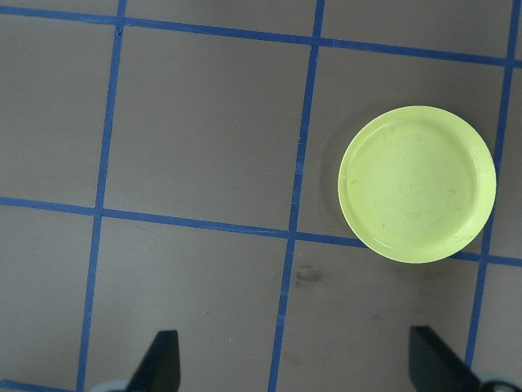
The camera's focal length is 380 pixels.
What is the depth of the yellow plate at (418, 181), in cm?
44.3
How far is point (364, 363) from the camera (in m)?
0.471
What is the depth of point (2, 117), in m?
0.471
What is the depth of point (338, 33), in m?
0.456
